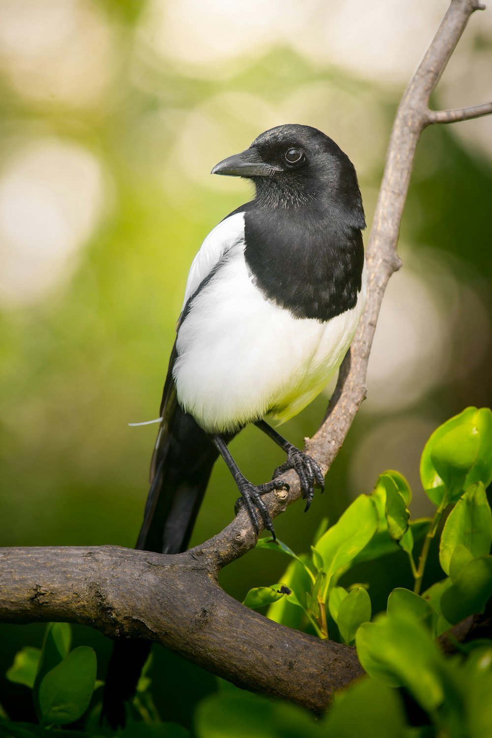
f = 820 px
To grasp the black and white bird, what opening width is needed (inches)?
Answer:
3.5 in
